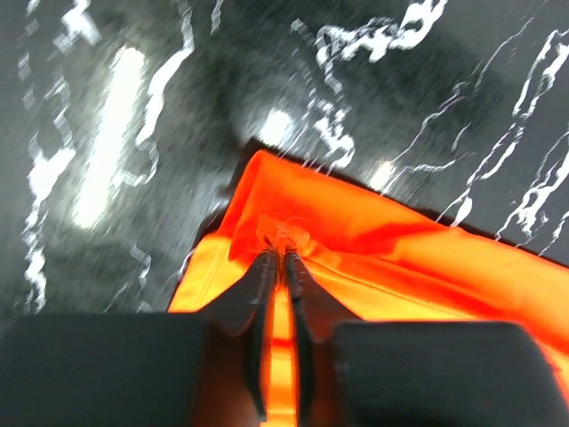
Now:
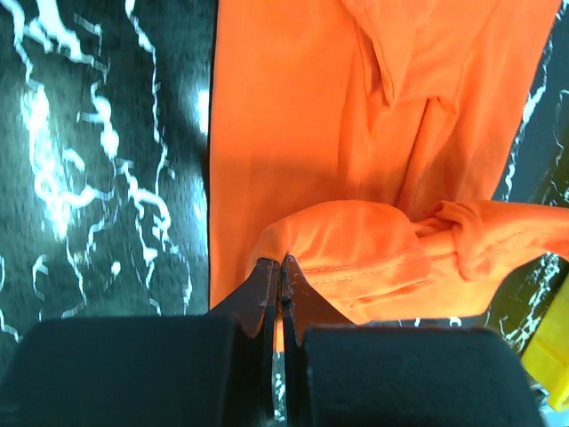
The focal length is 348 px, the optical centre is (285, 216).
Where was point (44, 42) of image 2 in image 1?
[521, 219]
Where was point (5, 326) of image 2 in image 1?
hidden
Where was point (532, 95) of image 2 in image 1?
out of view
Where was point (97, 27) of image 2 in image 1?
[546, 219]
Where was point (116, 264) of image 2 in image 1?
hidden
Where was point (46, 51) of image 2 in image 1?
[518, 222]
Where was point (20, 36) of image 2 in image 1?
[515, 213]
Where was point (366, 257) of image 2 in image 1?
out of view
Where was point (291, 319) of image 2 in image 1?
on the gripper
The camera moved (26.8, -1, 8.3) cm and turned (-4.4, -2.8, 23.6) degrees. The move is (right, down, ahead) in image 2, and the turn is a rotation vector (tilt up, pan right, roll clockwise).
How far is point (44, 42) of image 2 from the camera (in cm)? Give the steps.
Match in image 1: (521, 219)
Lens distortion: small
Corrected for the turn = (521, 219) rotated by (4.4, 2.8, -23.6) degrees = (524, 90)
Parallax in x = 524 - 44 = 480 px
Pixels from centre = 524 - 285 = 239 px
Depth = (focal length * move right - pixels from centre * move ahead) / parallax = (348 * 26.8 - 239 * 8.3) / 480 = (9326.4 - 1983.7) / 480 = 7342.7 / 480 = 15.3 cm
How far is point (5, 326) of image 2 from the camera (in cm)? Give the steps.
Match in image 1: hidden, so can't triangulate
Estimated depth ≈ 19.9 cm
